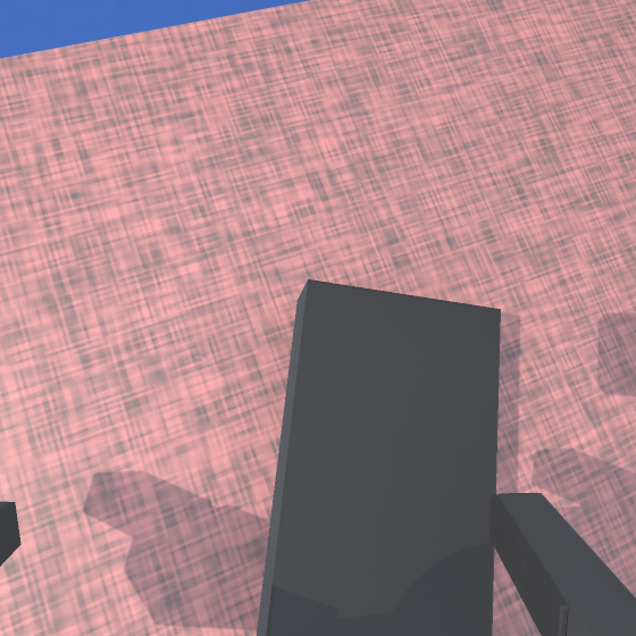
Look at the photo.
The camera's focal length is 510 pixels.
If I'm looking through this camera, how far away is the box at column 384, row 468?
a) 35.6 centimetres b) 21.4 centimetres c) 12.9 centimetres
c
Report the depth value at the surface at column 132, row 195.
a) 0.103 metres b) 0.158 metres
b
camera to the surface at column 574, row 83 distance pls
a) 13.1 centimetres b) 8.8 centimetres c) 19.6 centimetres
c
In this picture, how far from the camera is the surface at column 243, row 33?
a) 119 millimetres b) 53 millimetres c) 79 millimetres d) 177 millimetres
d
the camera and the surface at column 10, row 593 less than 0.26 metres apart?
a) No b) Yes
b
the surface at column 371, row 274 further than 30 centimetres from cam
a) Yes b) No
b
